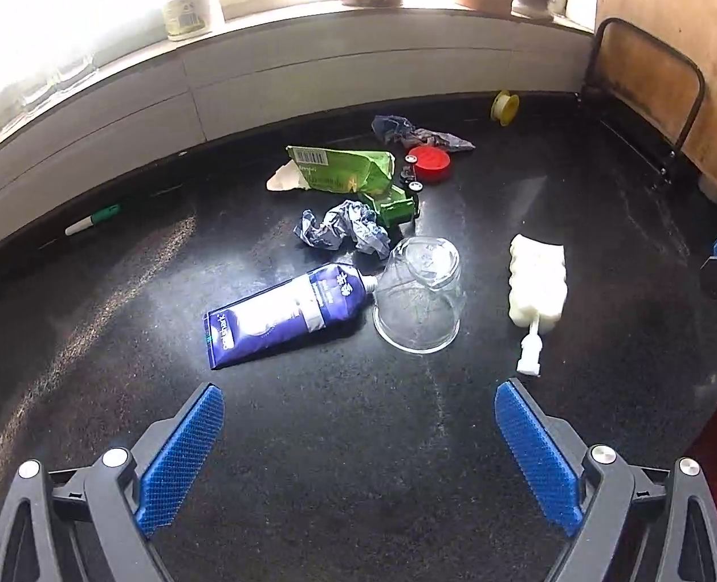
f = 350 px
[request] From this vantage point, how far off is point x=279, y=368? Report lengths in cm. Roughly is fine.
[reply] approximately 26 cm
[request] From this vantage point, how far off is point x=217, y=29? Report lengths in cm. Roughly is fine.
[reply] approximately 29 cm
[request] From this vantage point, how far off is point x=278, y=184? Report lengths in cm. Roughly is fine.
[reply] approximately 36 cm
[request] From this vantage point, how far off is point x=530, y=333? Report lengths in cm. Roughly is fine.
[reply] approximately 25 cm
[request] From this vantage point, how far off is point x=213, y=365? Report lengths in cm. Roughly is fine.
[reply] approximately 26 cm
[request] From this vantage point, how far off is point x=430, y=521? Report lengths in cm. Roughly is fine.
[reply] approximately 19 cm
